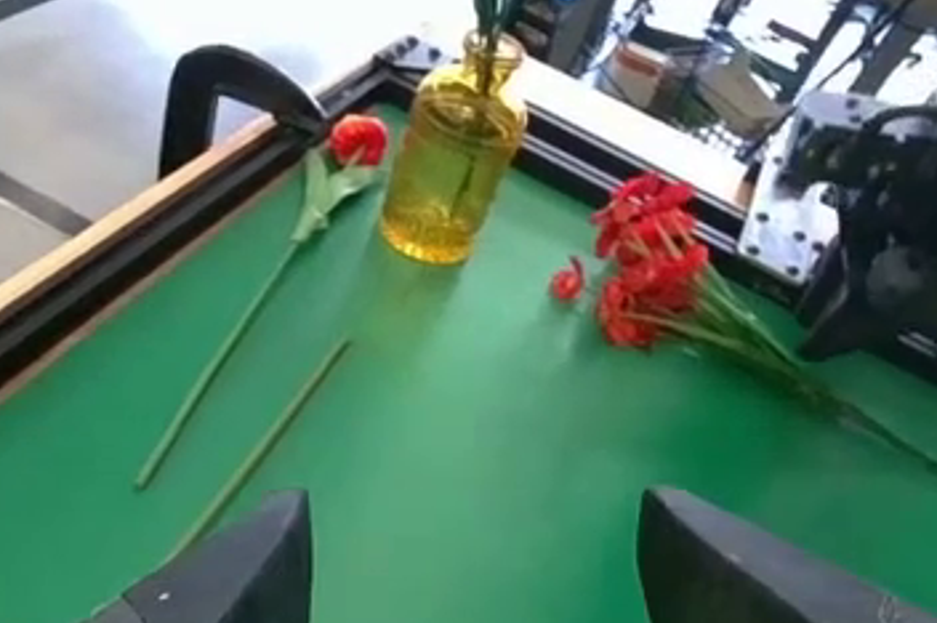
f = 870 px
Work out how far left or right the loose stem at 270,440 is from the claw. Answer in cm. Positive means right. -6.9
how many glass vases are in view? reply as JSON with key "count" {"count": 1}
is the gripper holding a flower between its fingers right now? No, nothing between them.
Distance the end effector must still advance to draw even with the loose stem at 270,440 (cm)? 26.4
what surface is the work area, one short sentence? It's a flat green tabletop with a raised frame around the edge.
